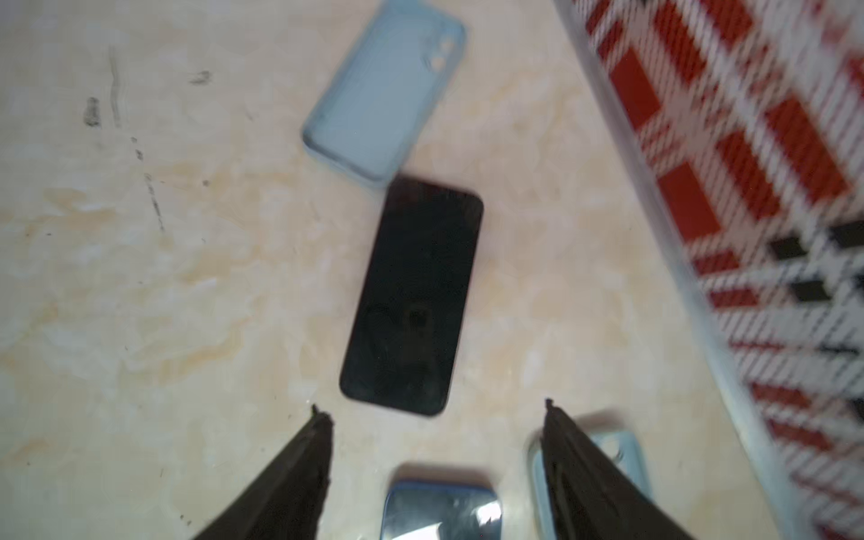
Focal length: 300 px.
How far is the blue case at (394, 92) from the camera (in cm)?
23.7
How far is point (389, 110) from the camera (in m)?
0.235
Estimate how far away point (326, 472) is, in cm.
8.9
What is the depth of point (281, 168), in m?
0.219
